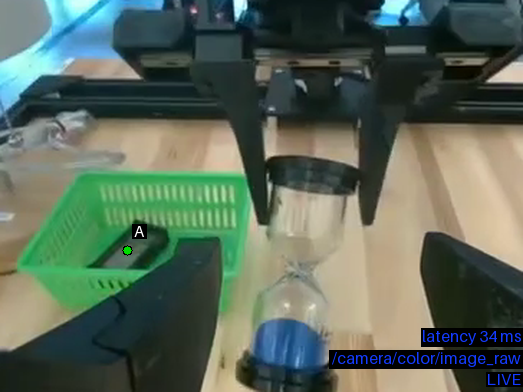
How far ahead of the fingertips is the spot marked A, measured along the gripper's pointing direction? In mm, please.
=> 236 mm
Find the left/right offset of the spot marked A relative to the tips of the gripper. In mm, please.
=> left: 139 mm
